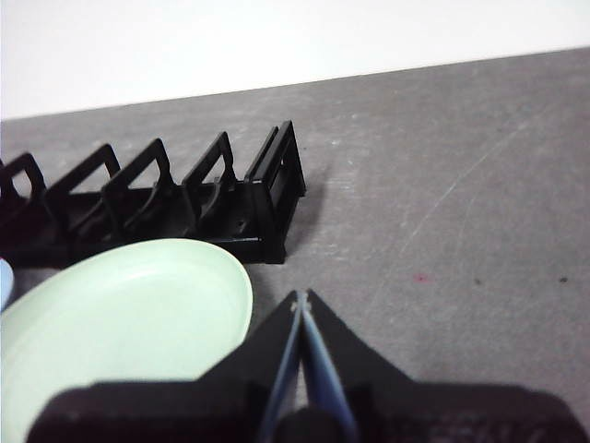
Pixel (460, 171) or pixel (225, 341), which one's closer? Use a full sentence.
=> When pixel (225, 341) and pixel (460, 171) are compared by distance to the camera, the closer is pixel (225, 341).
how far behind pixel (475, 257), depth-wise, is pixel (32, 264)? Report lengths in inches. Tell me briefly.
=> The extra depth of pixel (32, 264) over pixel (475, 257) is 4 inches.
What's the distance to pixel (492, 104) from the camera position? Report lengths in inches. Tell me briefly.
=> From the lens, pixel (492, 104) is about 21 inches away.
Find the distance between pixel (2, 315) and the camera. Report lengths in inches. Use a full sentence.
=> The estimated depth of pixel (2, 315) from the camera is 12 inches.
Give me the range from the camera to pixel (85, 236). Report lengths in inches. Tell me briefly.
=> Pixel (85, 236) appears at a camera distance of 16 inches.
I'm wondering how far pixel (85, 236) is from pixel (492, 104). Report lengths in inches. Tell me briefly.
=> Going straight from pixel (492, 104) to pixel (85, 236) covers 19 inches.
